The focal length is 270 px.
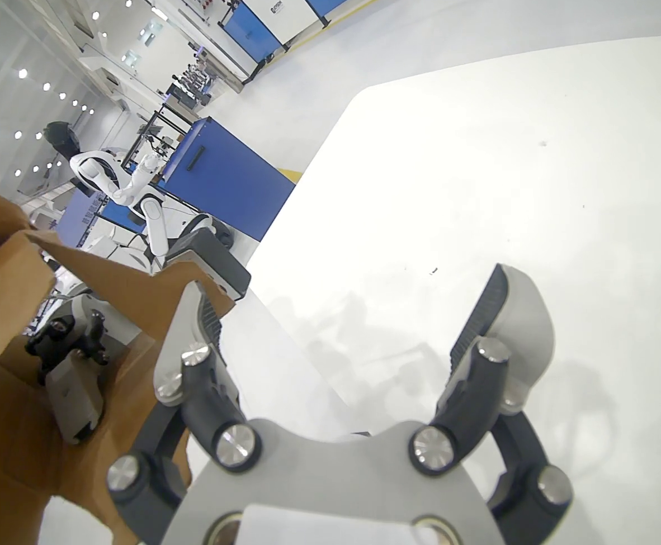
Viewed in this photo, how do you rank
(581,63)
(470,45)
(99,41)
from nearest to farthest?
(581,63), (470,45), (99,41)

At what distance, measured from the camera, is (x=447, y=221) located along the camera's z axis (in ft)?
1.20

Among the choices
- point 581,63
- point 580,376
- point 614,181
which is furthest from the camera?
point 581,63

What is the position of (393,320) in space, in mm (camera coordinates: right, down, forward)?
(86, 62, 357)

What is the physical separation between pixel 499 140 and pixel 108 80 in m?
7.31

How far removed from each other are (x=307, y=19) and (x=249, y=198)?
167.69 inches

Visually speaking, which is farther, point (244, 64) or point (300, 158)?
point (244, 64)

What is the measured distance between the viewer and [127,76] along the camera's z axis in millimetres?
4845

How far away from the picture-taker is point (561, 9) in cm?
118.3

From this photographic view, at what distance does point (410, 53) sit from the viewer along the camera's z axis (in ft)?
6.33

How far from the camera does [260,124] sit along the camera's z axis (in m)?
3.72

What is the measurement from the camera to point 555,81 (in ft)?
1.12

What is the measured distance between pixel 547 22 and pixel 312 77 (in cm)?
261.2

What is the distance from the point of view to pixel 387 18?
2.49m

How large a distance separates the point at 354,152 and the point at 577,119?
1.253ft

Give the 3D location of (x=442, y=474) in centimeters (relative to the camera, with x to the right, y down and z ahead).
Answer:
(2.2, 3.9, 5.1)

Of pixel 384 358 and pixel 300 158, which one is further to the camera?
pixel 300 158

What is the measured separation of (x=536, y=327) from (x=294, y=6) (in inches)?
218.30

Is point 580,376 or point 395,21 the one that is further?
point 395,21

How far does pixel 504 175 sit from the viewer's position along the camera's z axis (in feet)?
1.11

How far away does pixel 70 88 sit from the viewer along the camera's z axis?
462.6cm

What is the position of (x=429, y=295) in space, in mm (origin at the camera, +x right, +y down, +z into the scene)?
(127, 28, 339)

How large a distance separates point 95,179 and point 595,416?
100.63 inches
